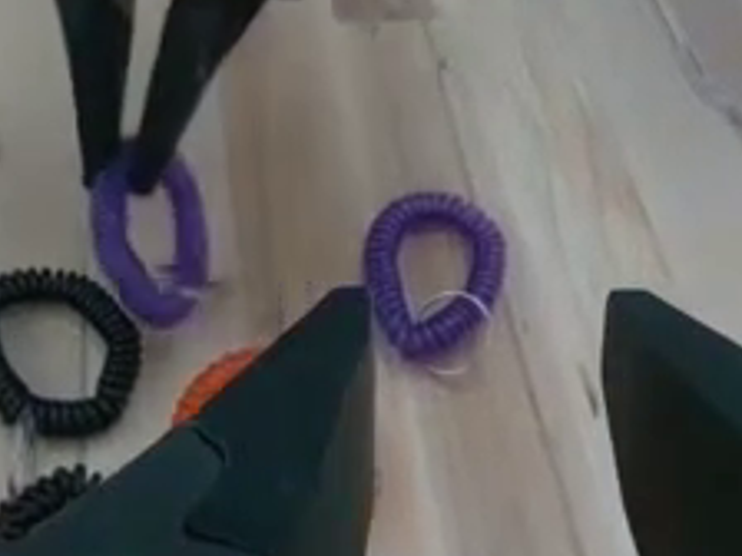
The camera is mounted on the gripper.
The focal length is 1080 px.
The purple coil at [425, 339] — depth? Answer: I'd estimate 12in.
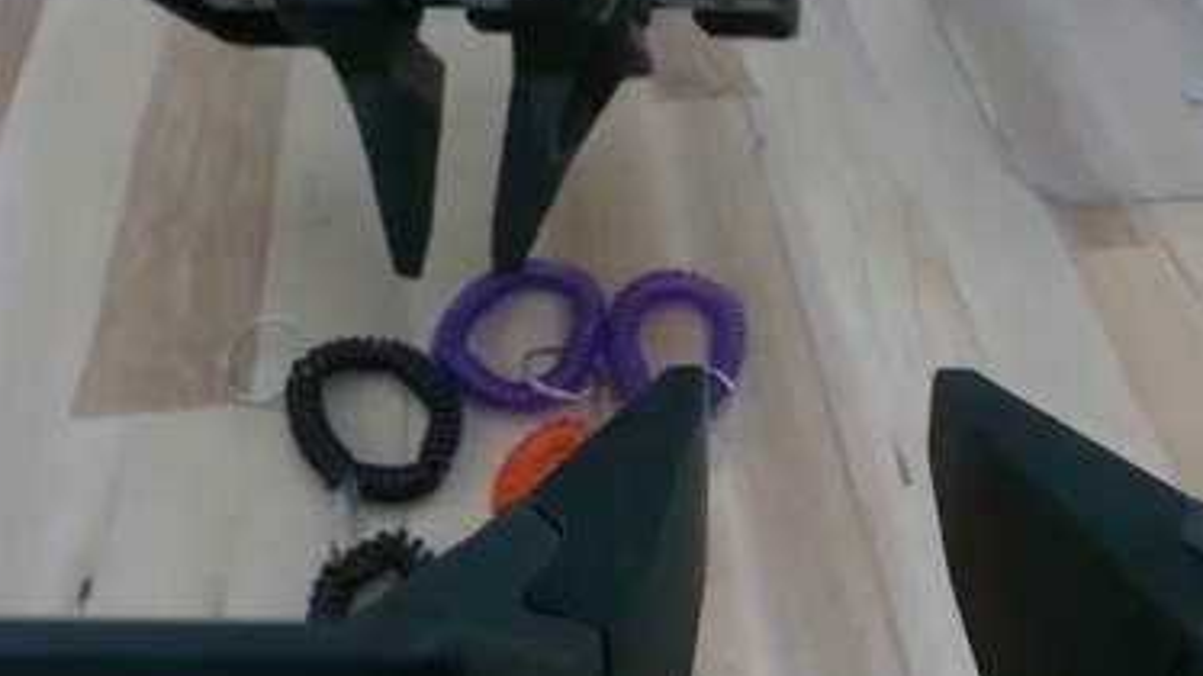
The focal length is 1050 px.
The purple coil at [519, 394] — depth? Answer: I'd estimate 12in.
